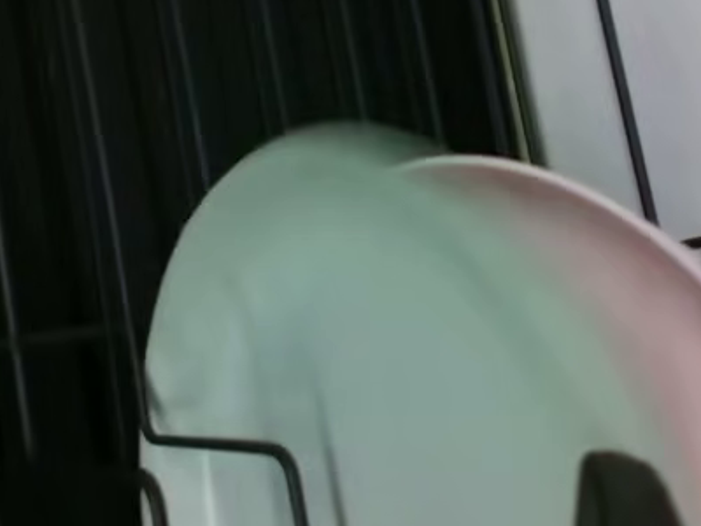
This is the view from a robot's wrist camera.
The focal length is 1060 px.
**Question:** Calculate the distance from the spot at <212, 130> to the spot at <240, 99>. Measure in centimetres. Leave out the unit.
**Answer:** 1.5

**Question:** If you measured straight from the spot at <20, 209> to the spot at <60, 32> with a ruler, what would you get (centimetres)? Leave out the unit.
**Answer:** 5.5

**Question:** Which one's nearer, the spot at <20, 209> or the spot at <283, 88>?
**Answer:** spot at <20, 209>

**Question:** what depth is the spot at <240, 99> at
Measure in centimetres. Leave out the unit.
**Answer:** 34.5

**Question:** What depth does the camera see the spot at <60, 32> at (centimetres)? Leave out the unit.
**Answer:** 31.7

**Question:** What distance separates the spot at <283, 88> from the spot at <27, 72> (centimetres)? Leave out the unit.
**Answer:** 8.3

